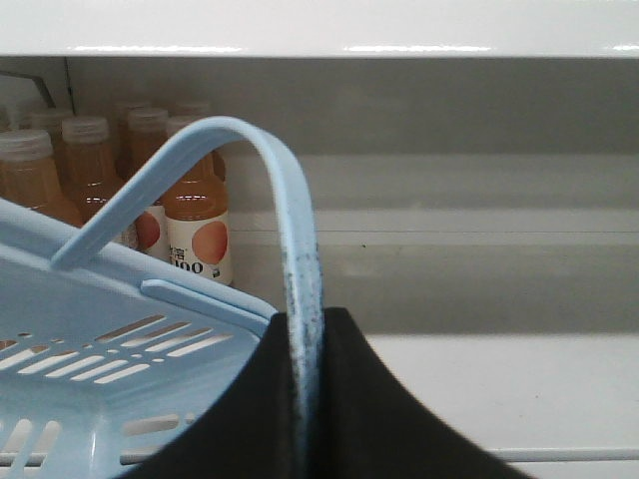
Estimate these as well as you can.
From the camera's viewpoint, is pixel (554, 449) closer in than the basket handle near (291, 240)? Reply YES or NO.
NO
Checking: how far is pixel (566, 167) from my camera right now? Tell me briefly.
About 0.633 m.
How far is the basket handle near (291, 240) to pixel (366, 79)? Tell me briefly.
Around 0.525 m.
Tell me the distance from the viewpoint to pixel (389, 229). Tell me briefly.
It's roughly 0.662 m from the lens.
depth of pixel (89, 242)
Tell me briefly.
About 0.165 m.
